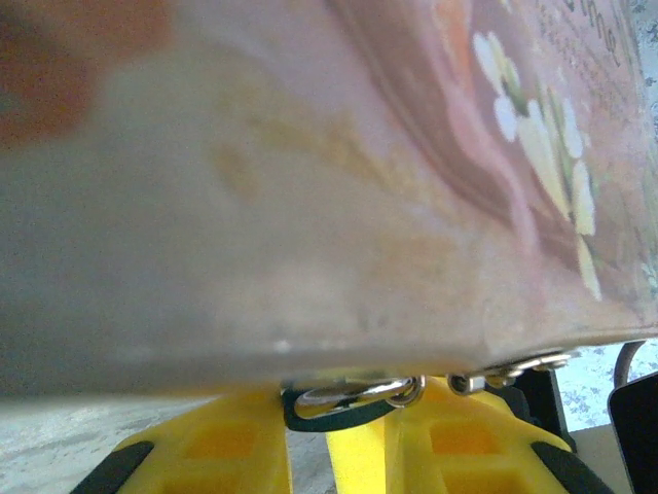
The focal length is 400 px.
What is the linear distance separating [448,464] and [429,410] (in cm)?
1.8

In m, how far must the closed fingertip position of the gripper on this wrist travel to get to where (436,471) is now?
0.038

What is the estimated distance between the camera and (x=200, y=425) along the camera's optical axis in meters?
0.071

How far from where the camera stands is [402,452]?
0.237 ft

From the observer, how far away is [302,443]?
23.8cm

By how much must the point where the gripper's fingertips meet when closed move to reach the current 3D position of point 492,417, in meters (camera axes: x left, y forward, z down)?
(-0.027, -0.022, -0.005)

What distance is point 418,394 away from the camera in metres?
0.080

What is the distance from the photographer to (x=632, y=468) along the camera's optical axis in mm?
131

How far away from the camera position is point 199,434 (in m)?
0.071

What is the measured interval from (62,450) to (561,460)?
0.149 m

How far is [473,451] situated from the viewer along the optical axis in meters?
0.070

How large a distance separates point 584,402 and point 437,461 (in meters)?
0.688

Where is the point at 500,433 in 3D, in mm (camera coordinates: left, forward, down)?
(-28, 67, 31)

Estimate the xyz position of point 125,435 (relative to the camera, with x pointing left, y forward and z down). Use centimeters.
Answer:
(7.8, 15.0, 7.0)

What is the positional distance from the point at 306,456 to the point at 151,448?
20.5 centimetres

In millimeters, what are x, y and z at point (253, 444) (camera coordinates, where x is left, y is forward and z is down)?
(13, 62, 31)

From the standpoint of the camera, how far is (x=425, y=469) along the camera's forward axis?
0.197 ft

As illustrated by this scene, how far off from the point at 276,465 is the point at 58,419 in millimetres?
101

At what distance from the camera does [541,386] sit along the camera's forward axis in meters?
0.169

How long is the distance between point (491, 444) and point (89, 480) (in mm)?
62
